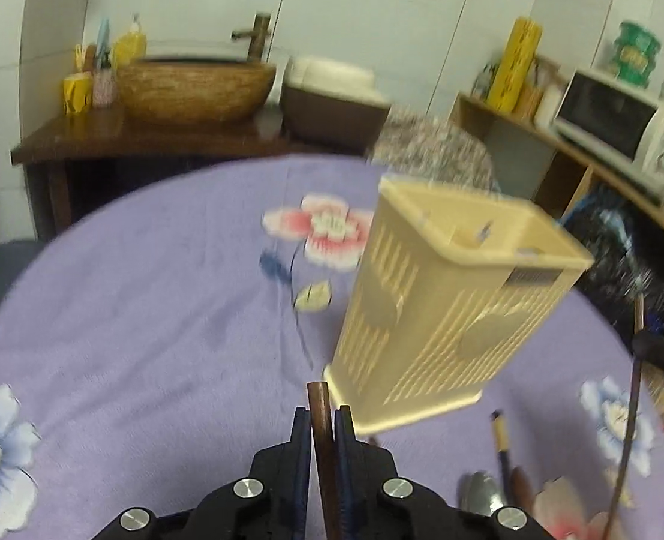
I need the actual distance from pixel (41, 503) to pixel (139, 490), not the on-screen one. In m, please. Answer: 0.067
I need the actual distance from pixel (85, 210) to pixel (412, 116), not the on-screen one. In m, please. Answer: 0.846
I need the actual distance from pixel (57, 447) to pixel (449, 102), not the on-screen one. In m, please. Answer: 1.452
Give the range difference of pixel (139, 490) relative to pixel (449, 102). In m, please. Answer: -1.082
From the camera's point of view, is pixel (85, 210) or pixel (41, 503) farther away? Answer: pixel (85, 210)
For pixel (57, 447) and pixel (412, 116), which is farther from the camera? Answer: pixel (412, 116)
